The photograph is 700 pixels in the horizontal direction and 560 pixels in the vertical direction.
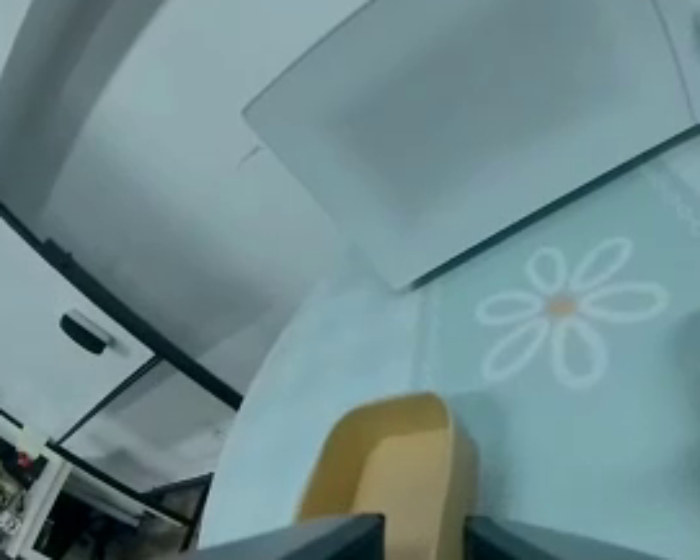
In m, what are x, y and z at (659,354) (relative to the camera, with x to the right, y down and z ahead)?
(0.183, 0.041, 0.184)

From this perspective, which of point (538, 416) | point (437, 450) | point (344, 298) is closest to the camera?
point (538, 416)

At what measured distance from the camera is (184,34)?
707 mm

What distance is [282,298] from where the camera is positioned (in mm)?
1070

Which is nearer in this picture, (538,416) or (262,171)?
(538,416)

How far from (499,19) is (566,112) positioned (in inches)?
3.91

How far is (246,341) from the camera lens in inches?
48.26

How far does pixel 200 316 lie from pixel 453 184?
1.024 m

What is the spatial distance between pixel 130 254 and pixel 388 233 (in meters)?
0.968

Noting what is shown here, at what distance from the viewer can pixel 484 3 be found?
0.272 m

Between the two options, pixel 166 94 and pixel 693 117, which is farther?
pixel 166 94

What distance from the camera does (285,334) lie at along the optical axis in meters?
0.638

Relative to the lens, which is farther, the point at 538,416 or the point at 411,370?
the point at 411,370

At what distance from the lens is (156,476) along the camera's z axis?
2.213 m

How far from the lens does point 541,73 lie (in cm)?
29.3

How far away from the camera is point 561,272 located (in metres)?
0.297

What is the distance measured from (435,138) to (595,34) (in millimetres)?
166

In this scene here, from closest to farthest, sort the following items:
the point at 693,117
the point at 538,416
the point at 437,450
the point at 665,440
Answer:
the point at 665,440 → the point at 538,416 → the point at 437,450 → the point at 693,117

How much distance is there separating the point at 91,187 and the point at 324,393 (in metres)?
0.942

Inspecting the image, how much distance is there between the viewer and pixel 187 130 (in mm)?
833

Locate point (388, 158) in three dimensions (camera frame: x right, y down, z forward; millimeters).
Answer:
(34, -112, 357)

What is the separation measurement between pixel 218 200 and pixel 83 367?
55.0 centimetres

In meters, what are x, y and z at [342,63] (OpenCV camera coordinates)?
(-0.011, -0.182, 0.317)
